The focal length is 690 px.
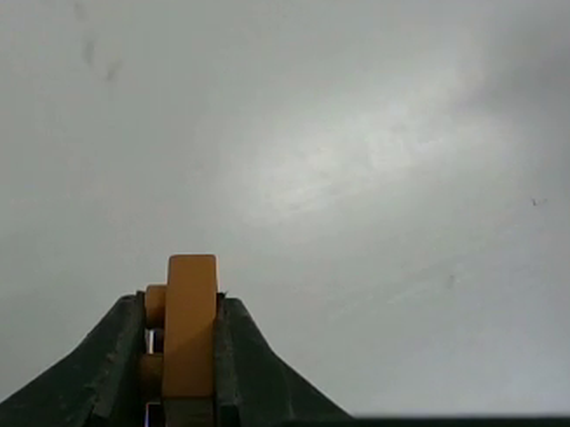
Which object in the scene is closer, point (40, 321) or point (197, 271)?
point (197, 271)

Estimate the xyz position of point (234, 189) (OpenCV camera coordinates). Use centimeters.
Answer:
(-2.8, -1.3, 36.5)

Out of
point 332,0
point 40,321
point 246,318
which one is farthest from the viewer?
point 332,0

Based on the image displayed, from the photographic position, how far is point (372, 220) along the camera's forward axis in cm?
37.8

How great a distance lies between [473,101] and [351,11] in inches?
3.30

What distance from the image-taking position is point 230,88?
0.366 metres

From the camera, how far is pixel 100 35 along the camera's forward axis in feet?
1.164

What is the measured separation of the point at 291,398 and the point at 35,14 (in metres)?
0.319

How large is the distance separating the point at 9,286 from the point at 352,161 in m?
0.195

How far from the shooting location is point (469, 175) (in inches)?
15.29

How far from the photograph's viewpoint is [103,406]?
84 mm

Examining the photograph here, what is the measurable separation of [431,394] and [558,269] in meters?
0.100

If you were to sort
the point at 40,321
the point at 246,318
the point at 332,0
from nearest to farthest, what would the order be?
1. the point at 246,318
2. the point at 40,321
3. the point at 332,0

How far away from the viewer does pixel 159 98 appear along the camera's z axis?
36.0cm

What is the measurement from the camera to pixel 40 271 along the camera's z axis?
347mm

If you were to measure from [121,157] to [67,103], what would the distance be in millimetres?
40

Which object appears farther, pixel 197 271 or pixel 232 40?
pixel 232 40

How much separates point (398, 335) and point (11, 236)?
0.214 m

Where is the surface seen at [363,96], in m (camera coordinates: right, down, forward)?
(0.042, -0.063, 0.379)

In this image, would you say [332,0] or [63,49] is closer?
[63,49]

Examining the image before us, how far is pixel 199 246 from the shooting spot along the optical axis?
0.362 m

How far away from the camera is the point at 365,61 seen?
1.245ft

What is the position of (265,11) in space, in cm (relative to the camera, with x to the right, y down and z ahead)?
(-1.1, -10.9, 37.0)
